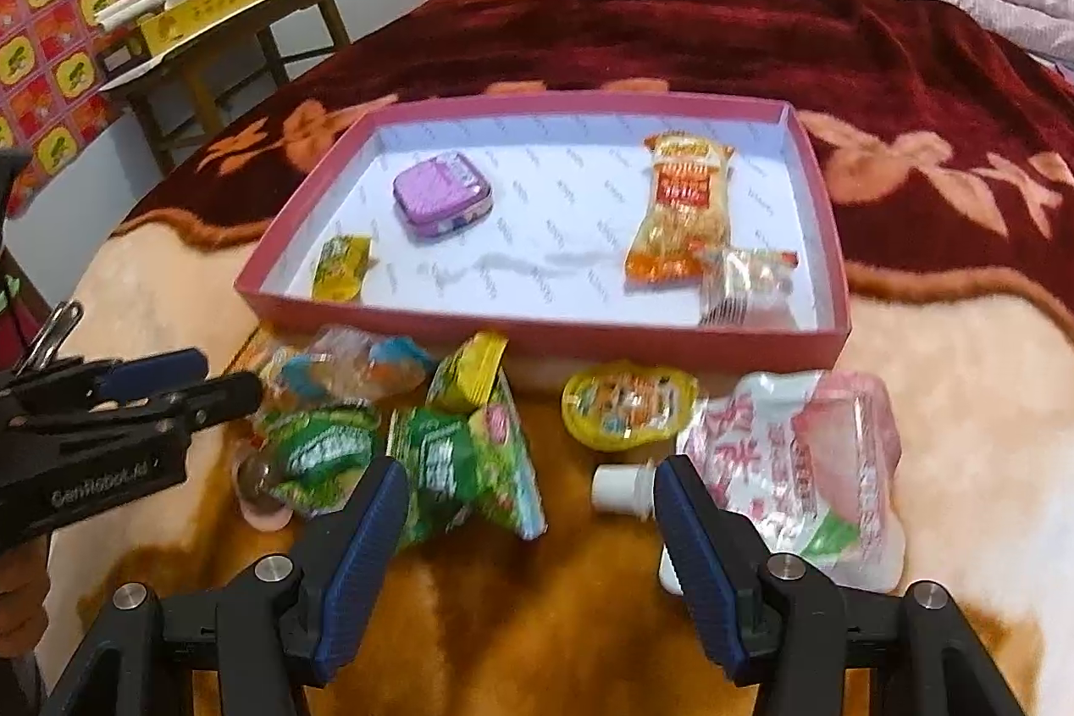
If a sideways scanning beam hits the white spouted pouch after the yellow sweet, is it travelling toward the left or right?
Right.
Which side border of the image, left or right, has more space between it and the yellow sweet?
Right.
If a radar at the camera scanned the scene, which of the yellow sweet or the green pea packs would give the longer echo delay?
The yellow sweet.
In a camera frame with z pointing forward, is the z-offset from the white spouted pouch to the long orange cracker pack positive or negative?
Positive.
